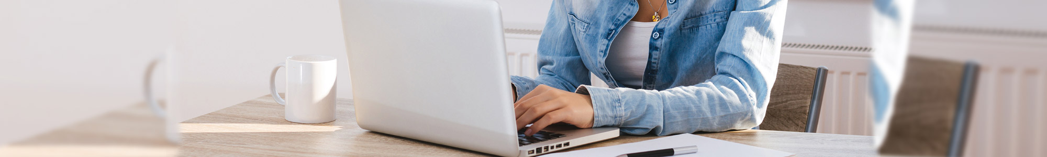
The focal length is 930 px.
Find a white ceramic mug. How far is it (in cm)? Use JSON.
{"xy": [308, 88], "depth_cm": 136.6}
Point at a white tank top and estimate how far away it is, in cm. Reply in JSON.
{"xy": [630, 53], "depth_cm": 174.9}
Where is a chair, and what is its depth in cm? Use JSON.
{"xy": [794, 98], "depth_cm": 167.6}
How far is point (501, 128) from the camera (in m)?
1.12
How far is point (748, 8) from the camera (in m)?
1.52
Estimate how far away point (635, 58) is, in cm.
174.8
